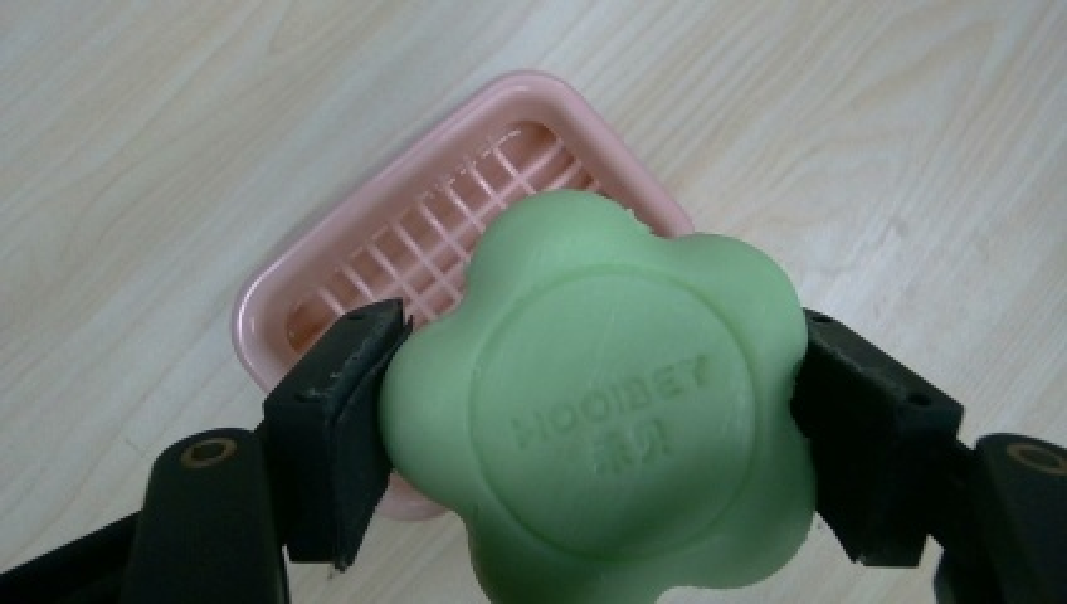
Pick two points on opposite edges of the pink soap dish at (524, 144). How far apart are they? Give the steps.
True size: about 11.7 cm
Opposite edges: (242, 286), (622, 145)
Apparent size = sqrt((622 - 242)^2 + (286 - 145)^2) = 405 px
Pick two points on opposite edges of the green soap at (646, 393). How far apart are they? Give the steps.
True size: about 5.8 cm
Opposite edges: (380, 410), (792, 384)
Apparent size = sqrt((792 - 380)^2 + (410 - 384)^2) = 413 px
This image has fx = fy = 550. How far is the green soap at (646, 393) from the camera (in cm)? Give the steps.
Depth = focal length * true size / apparent size = 550 * 5.8 / 413 = 7.7 cm
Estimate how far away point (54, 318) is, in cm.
17.4
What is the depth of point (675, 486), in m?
0.07
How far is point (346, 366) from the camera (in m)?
0.07
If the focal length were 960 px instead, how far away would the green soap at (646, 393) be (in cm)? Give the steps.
Depth = focal length * true size / apparent size = 960 * 5.8 / 413 = 13.5 cm
